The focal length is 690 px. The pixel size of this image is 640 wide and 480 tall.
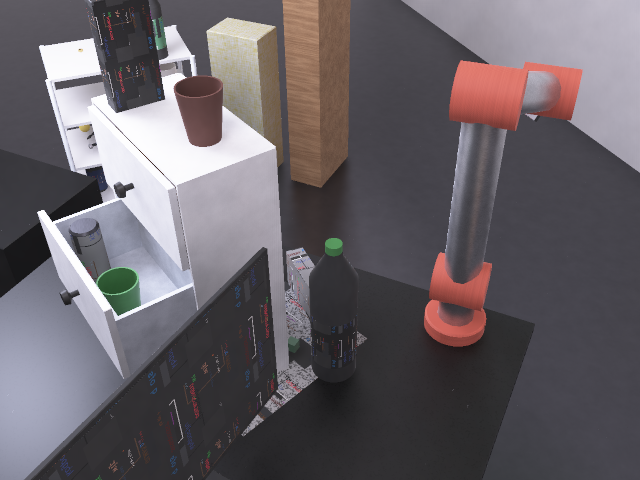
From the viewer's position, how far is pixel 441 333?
1.38m

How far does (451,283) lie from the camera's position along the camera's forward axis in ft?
4.34

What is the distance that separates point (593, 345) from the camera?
8.636 ft

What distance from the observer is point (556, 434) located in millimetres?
2324

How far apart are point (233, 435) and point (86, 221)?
0.46 meters

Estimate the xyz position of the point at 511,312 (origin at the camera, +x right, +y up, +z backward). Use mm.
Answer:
(774, -293, -2775)

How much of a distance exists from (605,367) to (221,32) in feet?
7.09

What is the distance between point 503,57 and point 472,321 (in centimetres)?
340.9

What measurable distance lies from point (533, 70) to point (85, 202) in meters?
1.80

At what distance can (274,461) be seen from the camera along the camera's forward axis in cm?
119.4

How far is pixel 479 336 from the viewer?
1398 millimetres

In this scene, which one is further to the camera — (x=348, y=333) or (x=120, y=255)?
(x=120, y=255)

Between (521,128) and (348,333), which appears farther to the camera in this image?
(521,128)

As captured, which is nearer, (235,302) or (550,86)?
(235,302)

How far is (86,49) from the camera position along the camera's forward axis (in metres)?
2.58

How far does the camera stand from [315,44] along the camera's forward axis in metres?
3.00

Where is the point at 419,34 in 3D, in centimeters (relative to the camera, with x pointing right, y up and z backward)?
(72.1, 148.9, -497.8)
